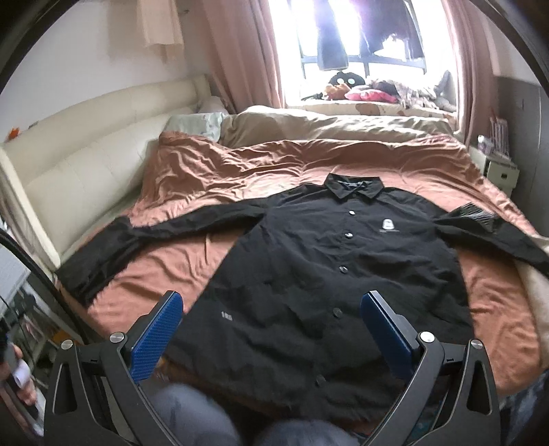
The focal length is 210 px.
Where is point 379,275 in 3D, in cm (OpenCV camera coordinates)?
(17.4, 7.3, 32.1)

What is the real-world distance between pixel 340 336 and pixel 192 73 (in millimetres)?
2106

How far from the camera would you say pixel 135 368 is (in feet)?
0.186

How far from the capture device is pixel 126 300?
37.6cm

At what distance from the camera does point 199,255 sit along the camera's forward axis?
0.482 m

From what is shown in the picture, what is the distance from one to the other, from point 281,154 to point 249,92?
101.5 centimetres

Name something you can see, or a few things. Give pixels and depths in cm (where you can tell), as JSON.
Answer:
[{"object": "small white nightstand", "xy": [501, 172]}, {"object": "beige duvet", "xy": [326, 127], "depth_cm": 101.1}, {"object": "pillow", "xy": [196, 124]}, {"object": "large black button-up shirt", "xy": [329, 274], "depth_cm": 34.1}, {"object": "rust-coloured bedspread", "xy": [240, 165]}]

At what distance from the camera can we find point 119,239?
545 mm

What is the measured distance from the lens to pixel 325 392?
19.2cm

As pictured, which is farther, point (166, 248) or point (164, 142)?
point (164, 142)

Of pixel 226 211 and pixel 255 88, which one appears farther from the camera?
pixel 255 88

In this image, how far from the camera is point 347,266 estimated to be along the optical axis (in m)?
0.351

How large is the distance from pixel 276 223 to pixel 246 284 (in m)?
0.212

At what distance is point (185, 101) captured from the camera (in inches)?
56.36

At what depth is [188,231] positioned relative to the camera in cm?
57.2

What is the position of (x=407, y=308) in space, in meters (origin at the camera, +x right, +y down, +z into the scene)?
(0.198, 0.116, 0.262)

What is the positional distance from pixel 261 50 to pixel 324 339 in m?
1.959

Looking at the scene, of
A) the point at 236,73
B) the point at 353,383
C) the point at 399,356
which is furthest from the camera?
the point at 236,73
